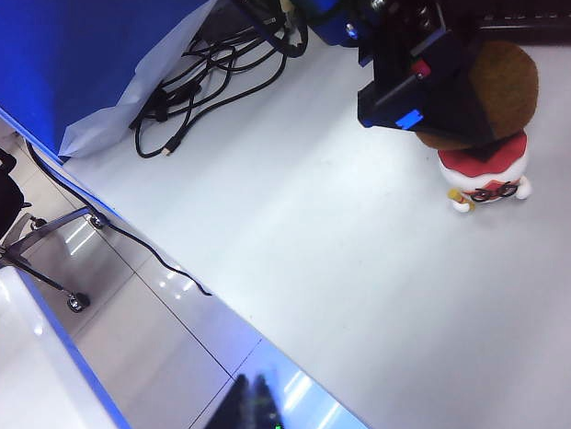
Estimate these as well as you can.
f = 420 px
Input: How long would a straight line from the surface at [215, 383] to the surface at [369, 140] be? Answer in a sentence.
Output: Measured point to point, the surface at [215, 383] and the surface at [369, 140] are 0.998 metres apart.
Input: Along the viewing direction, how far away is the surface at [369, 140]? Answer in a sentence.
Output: From the lens, the surface at [369, 140] is about 0.375 metres away.
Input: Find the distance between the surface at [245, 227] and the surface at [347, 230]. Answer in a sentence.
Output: The direct distance between the surface at [245, 227] and the surface at [347, 230] works out to 0.097 metres.
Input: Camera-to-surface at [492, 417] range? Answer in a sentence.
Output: The range from the camera to the surface at [492, 417] is 0.223 metres.
